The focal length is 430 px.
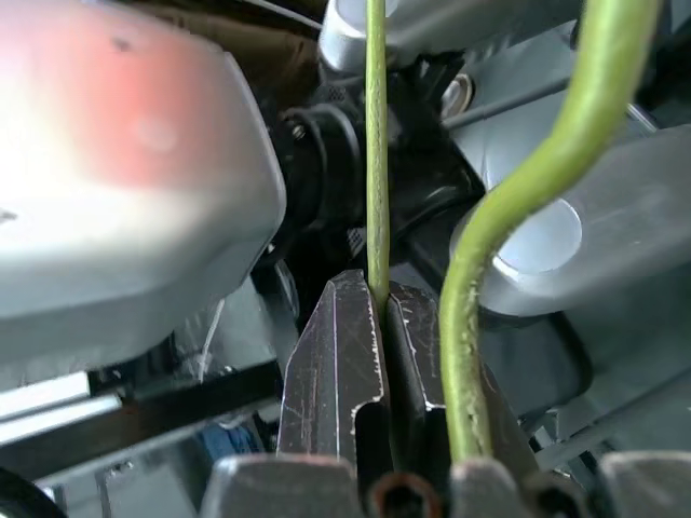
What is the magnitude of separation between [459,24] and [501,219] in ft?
0.962

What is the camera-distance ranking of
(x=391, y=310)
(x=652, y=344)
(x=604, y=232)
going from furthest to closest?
(x=652, y=344) > (x=604, y=232) > (x=391, y=310)

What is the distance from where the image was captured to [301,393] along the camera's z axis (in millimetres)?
68

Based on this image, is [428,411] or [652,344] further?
[652,344]

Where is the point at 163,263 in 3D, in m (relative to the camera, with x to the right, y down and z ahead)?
(-0.067, 0.002, 0.161)

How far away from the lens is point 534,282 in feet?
0.824

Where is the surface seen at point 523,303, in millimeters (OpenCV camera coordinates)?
(113, 28, 264)

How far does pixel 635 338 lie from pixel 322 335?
969 mm

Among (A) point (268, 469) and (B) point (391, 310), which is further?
(B) point (391, 310)

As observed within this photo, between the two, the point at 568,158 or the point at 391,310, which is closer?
the point at 568,158

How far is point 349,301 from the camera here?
0.075 m

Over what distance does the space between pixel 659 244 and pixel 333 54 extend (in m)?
0.258

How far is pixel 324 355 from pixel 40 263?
123 mm

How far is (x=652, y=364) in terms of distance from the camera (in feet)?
2.677

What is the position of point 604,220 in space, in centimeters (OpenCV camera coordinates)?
(15.6, -2.2, 25.1)

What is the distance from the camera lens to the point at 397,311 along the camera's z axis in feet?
0.242

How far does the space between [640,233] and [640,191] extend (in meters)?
0.028

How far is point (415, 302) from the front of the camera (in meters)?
0.075

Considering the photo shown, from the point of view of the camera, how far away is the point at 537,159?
0.051 m

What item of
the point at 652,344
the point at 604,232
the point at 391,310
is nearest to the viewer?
the point at 391,310

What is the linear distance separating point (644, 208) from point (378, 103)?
0.243 metres

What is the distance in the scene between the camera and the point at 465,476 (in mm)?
50

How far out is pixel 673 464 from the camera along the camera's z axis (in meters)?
0.046
